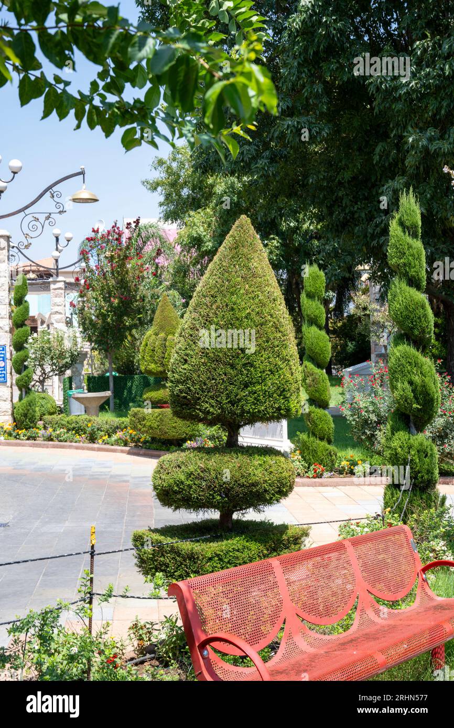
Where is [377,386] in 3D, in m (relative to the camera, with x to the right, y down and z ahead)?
(2.88, 0.43, 12.33)

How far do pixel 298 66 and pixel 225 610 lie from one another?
1299 centimetres

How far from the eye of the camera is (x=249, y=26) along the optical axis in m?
3.16

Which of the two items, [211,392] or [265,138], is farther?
[265,138]

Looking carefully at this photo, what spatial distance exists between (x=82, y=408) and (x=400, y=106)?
11.2 m

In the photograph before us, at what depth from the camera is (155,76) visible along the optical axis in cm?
240

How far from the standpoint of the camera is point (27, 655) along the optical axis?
379 cm

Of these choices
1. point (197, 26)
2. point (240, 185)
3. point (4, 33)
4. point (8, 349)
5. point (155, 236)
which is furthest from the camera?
point (155, 236)

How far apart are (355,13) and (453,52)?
125 inches

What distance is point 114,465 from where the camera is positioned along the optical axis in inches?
523

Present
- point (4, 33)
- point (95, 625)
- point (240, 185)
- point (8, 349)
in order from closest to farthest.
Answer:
point (4, 33) < point (95, 625) < point (8, 349) < point (240, 185)

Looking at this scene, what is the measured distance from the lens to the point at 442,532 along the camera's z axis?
21.4ft

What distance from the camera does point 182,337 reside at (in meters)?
5.61

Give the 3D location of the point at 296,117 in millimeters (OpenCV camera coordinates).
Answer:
(1586, -5602, 14625)

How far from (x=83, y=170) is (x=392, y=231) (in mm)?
7121

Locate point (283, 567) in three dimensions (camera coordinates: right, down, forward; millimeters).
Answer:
(365, 1323, 4180)

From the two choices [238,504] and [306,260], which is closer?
[238,504]

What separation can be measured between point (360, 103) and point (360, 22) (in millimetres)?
1729

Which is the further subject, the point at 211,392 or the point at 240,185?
the point at 240,185

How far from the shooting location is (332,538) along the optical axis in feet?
25.4

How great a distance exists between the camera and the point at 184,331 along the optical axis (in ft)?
18.4

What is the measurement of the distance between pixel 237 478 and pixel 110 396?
15.7 metres

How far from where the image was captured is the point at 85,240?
1961 centimetres
